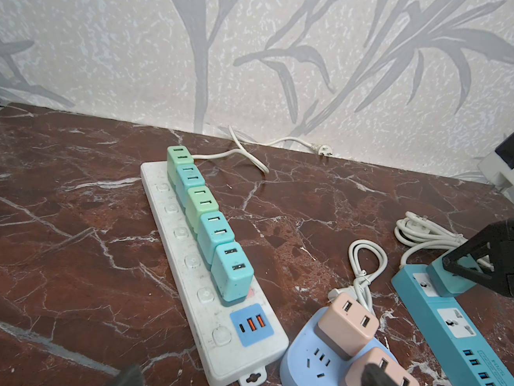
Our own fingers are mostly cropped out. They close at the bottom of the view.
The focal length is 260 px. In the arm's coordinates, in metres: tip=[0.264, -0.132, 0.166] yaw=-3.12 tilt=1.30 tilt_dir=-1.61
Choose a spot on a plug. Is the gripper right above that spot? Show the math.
Plug: pixel (345, 327)
Where the gripper would land: below the picture
Gap right in the picture ≈ 0.108 m
Gap up in the picture ≈ 0.081 m
Picture right, in the arm's axes = (cos(yaw), sin(yaw)) = (cos(-3.12), sin(-3.12)) = (-1.000, -0.022)
Picture up, in the arm's axes = (-sin(yaw), cos(yaw)) = (0.022, -1.000)
Move = gap right * picture right + gap up * picture up = 0.108 * (-1.000, -0.022) + 0.081 * (0.022, -1.000) = (-0.106, -0.083) m
New position = tip + move = (0.264, -0.132) + (-0.106, -0.083) = (0.158, -0.215) m
Length of the move = sqrt((-0.106)^2 + (-0.083)^2) = 0.135 m
Lined up (within 0.02 m)? 0.135 >= 0.02, so no
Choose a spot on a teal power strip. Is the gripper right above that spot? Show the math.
Teal power strip: pixel (484, 383)
Where the gripper would land: below the picture
Gap right in the picture ≈ 0.274 m
Gap up in the picture ≈ 0.063 m
Picture right, in the arm's axes = (cos(yaw), sin(yaw)) = (cos(-3.12), sin(-3.12)) = (-1.000, -0.022)
Picture up, in the arm's axes = (-sin(yaw), cos(yaw)) = (0.022, -1.000)
Move = gap right * picture right + gap up * picture up = 0.274 * (-1.000, -0.022) + 0.063 * (0.022, -1.000) = (-0.273, -0.069) m
New position = tip + move = (0.264, -0.132) + (-0.273, -0.069) = (-0.009, -0.201) m
Length of the move = sqrt((-0.273)^2 + (-0.069)^2) = 0.282 m
Lined up (within 0.02 m)? 0.282 >= 0.02, so no
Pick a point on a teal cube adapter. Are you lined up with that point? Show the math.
Teal cube adapter: pixel (231, 266)
Where the gripper would land: below the picture
Gap right in the picture ≈ 0.003 m
Gap up in the picture ≈ 0.121 m
Picture right, in the arm's axes = (cos(yaw), sin(yaw)) = (cos(-3.12), sin(-3.12)) = (-1.000, -0.022)
Picture up, in the arm's axes = (-sin(yaw), cos(yaw)) = (0.022, -1.000)
Move = gap right * picture right + gap up * picture up = 0.003 * (-1.000, -0.022) + 0.121 * (0.022, -1.000) = (0.000, -0.121) m
New position = tip + move = (0.264, -0.132) + (0.000, -0.121) = (0.264, -0.253) m
Length of the move = sqrt(0.000^2 + (-0.121)^2) = 0.121 m
Lined up (within 0.02 m)? 0.121 >= 0.02, so no
